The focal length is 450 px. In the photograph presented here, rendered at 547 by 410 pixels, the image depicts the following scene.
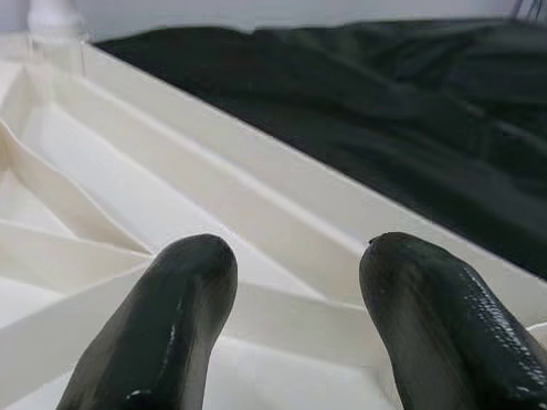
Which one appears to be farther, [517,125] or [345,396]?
[517,125]

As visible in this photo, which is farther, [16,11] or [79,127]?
[16,11]

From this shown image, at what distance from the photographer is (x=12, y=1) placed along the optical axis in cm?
40.7

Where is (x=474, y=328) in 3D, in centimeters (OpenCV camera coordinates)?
(2.9, 1.8, 6.3)

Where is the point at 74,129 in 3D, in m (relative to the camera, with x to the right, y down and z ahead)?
(-0.140, -0.053, 0.311)

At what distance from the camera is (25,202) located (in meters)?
0.243

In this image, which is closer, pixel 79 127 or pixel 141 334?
pixel 141 334

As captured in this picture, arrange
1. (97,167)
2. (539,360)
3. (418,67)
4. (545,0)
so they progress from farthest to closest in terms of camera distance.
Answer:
(545,0)
(418,67)
(97,167)
(539,360)

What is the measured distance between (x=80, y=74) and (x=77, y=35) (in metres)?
0.059

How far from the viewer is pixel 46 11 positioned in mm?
403

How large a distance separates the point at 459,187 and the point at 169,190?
0.642 feet

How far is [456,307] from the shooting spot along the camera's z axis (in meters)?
0.067

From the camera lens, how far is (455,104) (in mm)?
435

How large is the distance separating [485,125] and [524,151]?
4.6cm

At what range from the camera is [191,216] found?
238 millimetres

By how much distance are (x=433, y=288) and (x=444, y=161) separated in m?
0.292

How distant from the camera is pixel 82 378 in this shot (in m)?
0.059

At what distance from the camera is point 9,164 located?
0.264 meters

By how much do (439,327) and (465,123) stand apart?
0.376 metres

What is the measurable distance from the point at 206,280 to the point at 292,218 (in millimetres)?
140

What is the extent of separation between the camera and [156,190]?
256mm

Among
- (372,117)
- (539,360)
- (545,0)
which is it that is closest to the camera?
(539,360)

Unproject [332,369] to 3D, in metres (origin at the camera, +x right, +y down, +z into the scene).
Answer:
(0.022, 0.061, 0.163)
